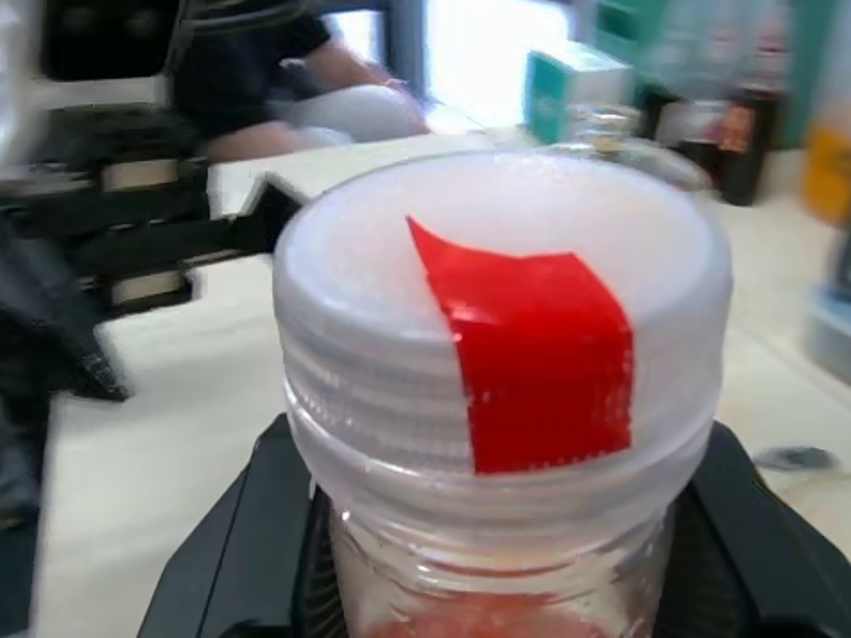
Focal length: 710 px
[request] If the photo were rotated 180 degrees, which side of the white cap seen at 375,382 would the juice bottle seen at 506,439 be on, right or left?
[reply] Left
[request] Turn the picture a quarter turn clockwise: would the juice bottle seen at 506,439 be above or below the white cap seen at 375,382?
[reply] Below
